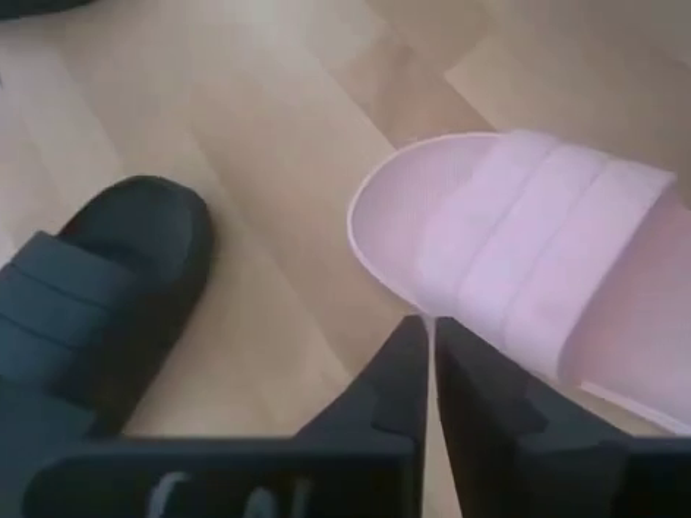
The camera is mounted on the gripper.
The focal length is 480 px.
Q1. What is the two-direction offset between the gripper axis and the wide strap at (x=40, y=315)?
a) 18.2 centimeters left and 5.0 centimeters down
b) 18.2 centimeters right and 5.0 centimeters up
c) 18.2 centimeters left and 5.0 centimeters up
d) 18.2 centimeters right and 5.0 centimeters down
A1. a) 18.2 centimeters left and 5.0 centimeters down

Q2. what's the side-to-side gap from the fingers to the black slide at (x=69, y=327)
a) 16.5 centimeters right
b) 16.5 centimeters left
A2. b) 16.5 centimeters left

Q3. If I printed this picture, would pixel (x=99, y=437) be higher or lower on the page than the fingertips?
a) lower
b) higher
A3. a) lower

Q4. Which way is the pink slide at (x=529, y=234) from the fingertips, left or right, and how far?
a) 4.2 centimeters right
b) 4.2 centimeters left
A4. a) 4.2 centimeters right

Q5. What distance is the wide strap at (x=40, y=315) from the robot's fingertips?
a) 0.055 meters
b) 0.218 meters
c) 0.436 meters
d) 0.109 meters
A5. b) 0.218 meters

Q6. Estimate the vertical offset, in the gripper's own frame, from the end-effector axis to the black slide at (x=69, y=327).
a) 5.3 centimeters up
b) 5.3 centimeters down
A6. b) 5.3 centimeters down

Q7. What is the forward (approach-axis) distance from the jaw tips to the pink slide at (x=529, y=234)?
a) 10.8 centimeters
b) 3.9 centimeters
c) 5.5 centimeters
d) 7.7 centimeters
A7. d) 7.7 centimeters

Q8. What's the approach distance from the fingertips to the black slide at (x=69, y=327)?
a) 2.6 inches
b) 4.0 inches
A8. b) 4.0 inches

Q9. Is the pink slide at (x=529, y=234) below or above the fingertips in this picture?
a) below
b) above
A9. b) above

